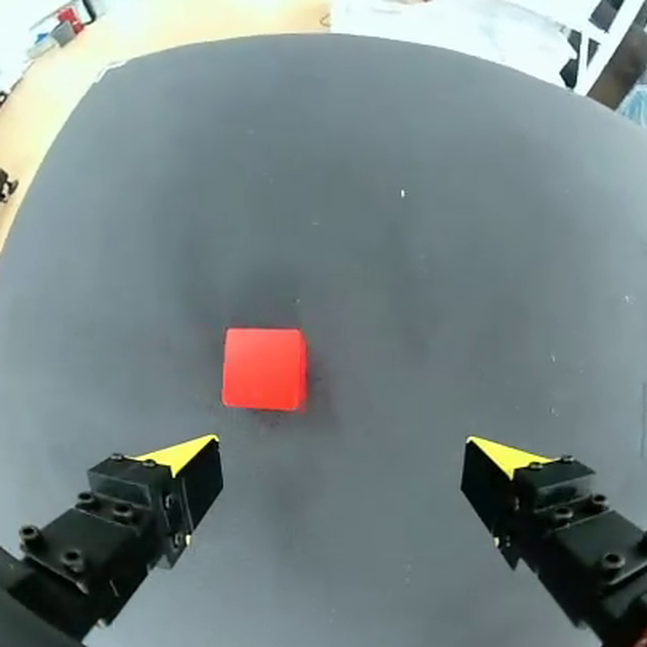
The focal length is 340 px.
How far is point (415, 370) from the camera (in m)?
0.150
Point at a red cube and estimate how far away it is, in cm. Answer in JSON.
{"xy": [266, 359], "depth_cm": 12.3}
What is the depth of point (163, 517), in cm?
6.3
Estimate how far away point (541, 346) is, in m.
0.155
